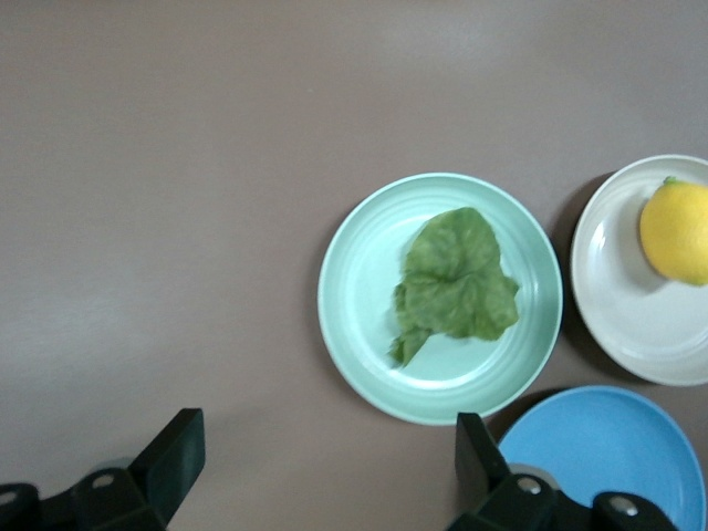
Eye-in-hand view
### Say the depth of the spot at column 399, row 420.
It's roughly 14.0 inches from the lens.

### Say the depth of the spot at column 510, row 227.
It's roughly 14.1 inches from the lens.

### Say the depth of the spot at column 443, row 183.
It's roughly 13.6 inches from the lens.

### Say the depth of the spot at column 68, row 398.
It's roughly 12.7 inches from the lens.

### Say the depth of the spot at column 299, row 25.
It's roughly 14.1 inches from the lens.

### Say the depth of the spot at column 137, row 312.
It's roughly 13.1 inches from the lens.

